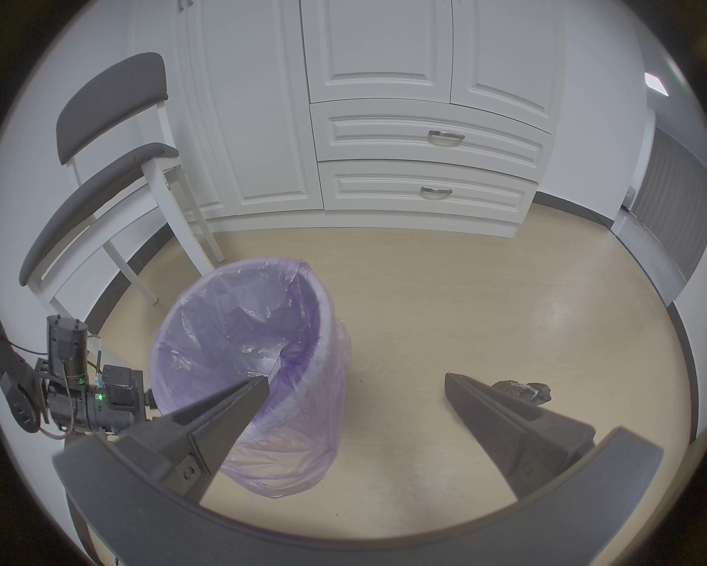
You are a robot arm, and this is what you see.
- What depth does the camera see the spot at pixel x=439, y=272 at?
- 548 millimeters.
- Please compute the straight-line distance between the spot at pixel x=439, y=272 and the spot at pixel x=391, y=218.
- 282 millimeters.
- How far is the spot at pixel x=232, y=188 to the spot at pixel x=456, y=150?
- 813 millimeters.
